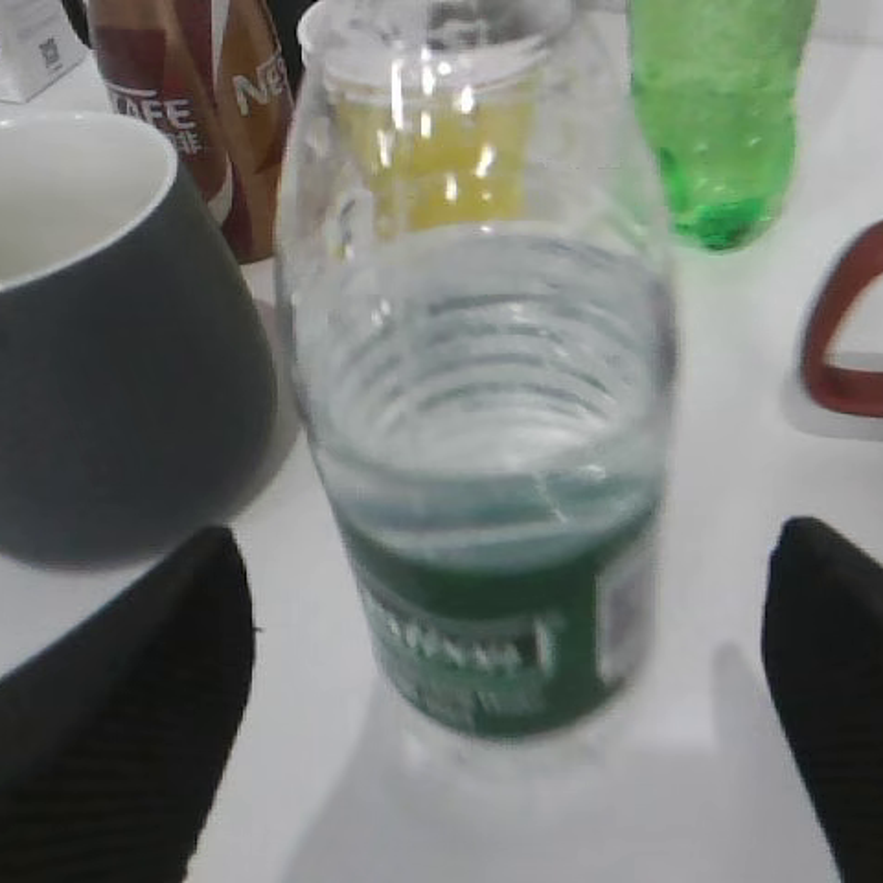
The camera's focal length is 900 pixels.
[request] With the camera held level facing north, which way from centre lies the cup, west or east?
a: west
b: east
[reply] a
[request] Panning which way, right or left, would be sensible if you want the green soda bottle at (x=714, y=63) centred in the shot?
a: right
b: left
[reply] a
[request] Would moving the gripper leftward in the image take it from the green soda bottle at (x=714, y=63) toward the cup?
a: yes
b: no
[reply] a
[request] In pixel coordinates with the origin at the top-left and y increasing downward, which has the larger y value: the cup or the green soda bottle at (x=714, y=63)?
a: the green soda bottle
b: the cup
[reply] b
[request] If this image loads line by line from the top down, which of the green soda bottle at (x=714, y=63) or the cup appears on screen first?
a: the cup
b: the green soda bottle
[reply] b
